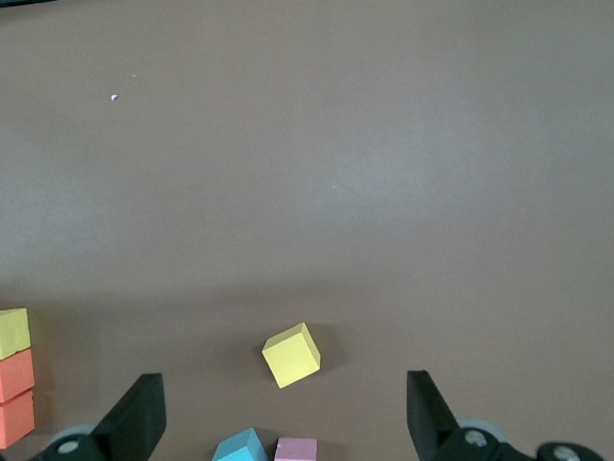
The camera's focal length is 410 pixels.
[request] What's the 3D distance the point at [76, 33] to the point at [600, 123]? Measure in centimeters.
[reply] 81.6cm
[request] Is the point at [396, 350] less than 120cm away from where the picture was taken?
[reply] yes
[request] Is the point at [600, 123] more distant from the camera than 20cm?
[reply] yes
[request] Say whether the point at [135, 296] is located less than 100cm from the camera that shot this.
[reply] yes
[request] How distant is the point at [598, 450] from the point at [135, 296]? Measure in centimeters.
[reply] 75.2cm
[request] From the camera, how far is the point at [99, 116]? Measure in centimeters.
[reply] 64.5cm
